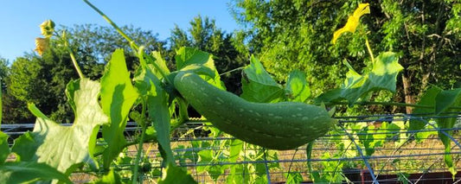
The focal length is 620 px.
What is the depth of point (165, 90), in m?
1.170
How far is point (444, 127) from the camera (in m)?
1.623
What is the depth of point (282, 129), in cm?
112.8
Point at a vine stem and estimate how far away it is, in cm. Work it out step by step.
Location: (71, 54)
Edge pixels: (57, 33), (82, 78)
Size in pixels = sqrt((82 - 57)**2 + (78 - 33)**2) = 51 px
True size ~ 9.8 cm
Depth = focal length * true size / size in pixels = 620 * 9.8 / 51 = 119.1 cm
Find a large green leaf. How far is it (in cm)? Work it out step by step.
Location: (116, 104)
Edge pixels: (108, 168), (119, 49)
Size in pixels = sqrt((119 - 108)**2 + (168 - 49)**2) = 120 px
True size ~ 20.8 cm
Depth = focal length * true size / size in pixels = 620 * 20.8 / 120 = 107.5 cm
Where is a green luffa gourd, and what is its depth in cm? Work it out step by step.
Location: (255, 115)
Edge pixels: (176, 87), (323, 134)
Size in pixels = sqrt((323 - 176)**2 + (134 - 87)**2) = 154 px
True size ~ 28.3 cm
Depth = focal length * true size / size in pixels = 620 * 28.3 / 154 = 113.9 cm
